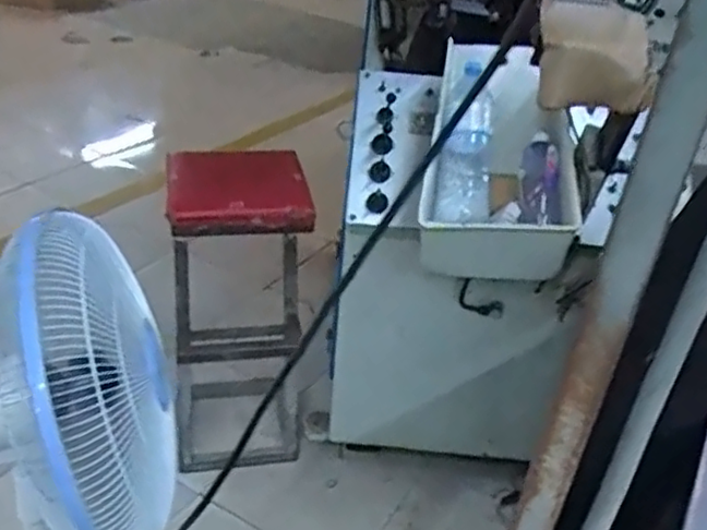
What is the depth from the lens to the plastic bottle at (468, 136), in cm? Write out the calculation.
Edges: (467, 60), (463, 223)
Real size across the line of sight ~ 28.6 cm
Size in the image = sqrt((467 - 463)**2 + (223 - 60)**2) = 163 px
Focal length ~ 710 px
Distance = focal length * real size / size in the image = 710 * 28.6 / 163 = 124.6 cm
